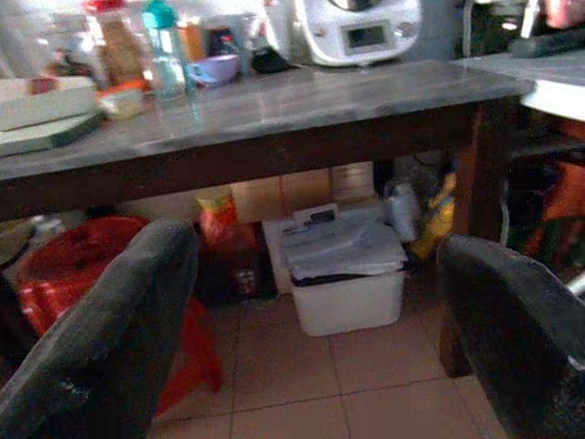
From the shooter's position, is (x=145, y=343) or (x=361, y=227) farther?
(x=361, y=227)

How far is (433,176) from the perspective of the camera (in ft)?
3.813

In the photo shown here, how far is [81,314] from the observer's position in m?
0.061

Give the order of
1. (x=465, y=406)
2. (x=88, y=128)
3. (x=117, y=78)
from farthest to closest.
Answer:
(x=117, y=78), (x=465, y=406), (x=88, y=128)

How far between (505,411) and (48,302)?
2.760 feet

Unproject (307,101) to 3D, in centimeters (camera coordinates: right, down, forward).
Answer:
(1.8, -19.2, 61.9)

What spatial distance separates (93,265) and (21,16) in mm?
752

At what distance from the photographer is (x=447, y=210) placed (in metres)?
0.987

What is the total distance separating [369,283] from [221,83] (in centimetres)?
63.9

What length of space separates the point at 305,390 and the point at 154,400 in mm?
952

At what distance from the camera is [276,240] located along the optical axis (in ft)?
3.759

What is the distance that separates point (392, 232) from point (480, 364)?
99.4 cm

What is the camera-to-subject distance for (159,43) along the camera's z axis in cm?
80.1

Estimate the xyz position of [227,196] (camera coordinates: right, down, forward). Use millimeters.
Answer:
(-212, -64, 1130)

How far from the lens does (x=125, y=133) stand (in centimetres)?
60.2

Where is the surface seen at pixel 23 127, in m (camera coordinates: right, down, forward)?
(-0.505, -0.165, 0.680)

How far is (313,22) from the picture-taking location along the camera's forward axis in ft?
2.838

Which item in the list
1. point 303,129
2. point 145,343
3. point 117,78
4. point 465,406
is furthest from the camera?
point 117,78

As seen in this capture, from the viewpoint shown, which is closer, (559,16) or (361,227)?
(559,16)

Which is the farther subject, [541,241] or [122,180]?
[541,241]

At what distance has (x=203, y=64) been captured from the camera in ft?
2.994

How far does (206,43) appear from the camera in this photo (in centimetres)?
102.7

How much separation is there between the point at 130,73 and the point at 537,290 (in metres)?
1.127
